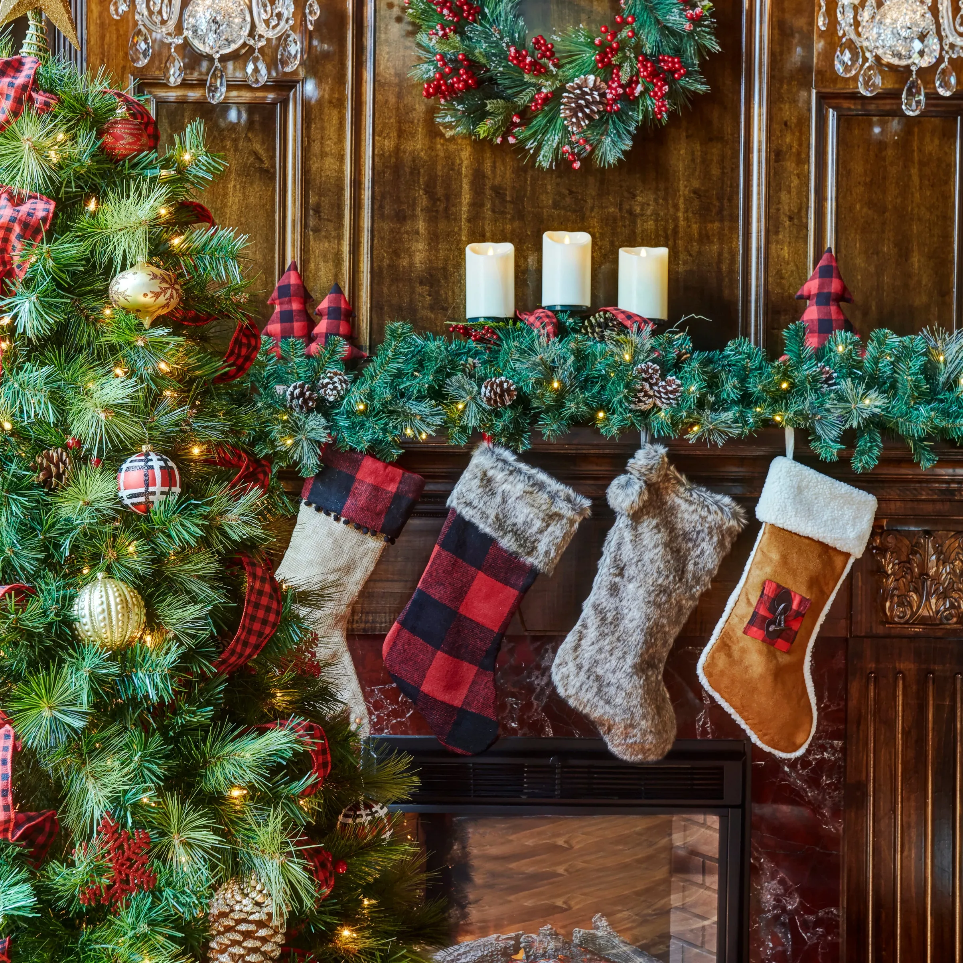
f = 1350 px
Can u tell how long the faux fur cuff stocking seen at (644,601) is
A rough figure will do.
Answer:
0.5 m
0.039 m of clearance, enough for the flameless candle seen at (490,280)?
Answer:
no
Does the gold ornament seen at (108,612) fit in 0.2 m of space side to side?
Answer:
yes
